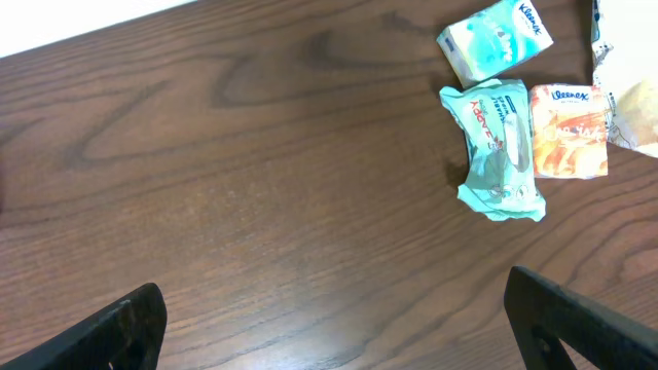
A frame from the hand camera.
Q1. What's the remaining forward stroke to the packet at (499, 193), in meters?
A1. 0.152 m more.

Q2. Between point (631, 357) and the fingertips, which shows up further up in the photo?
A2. The fingertips are further up in the photo.

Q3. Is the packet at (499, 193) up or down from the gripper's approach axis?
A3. It's down.

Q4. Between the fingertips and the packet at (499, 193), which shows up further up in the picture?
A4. The packet at (499, 193) is further up in the picture.

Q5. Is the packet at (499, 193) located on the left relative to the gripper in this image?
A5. No.

